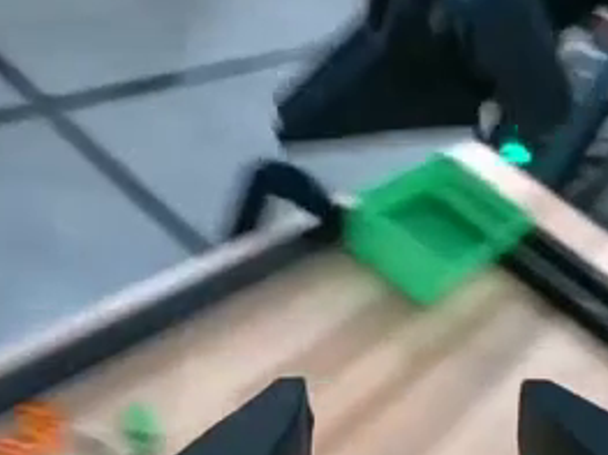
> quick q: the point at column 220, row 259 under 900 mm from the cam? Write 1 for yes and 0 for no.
1
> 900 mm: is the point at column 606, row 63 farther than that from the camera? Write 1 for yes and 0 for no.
1
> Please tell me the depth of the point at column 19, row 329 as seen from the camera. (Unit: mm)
It's about 1579 mm away.
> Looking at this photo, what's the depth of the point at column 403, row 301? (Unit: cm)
62.5 cm, roughly.
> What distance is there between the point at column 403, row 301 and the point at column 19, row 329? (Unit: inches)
Estimated: 46.3 in.
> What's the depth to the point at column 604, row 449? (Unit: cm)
About 7.7 cm from the camera.
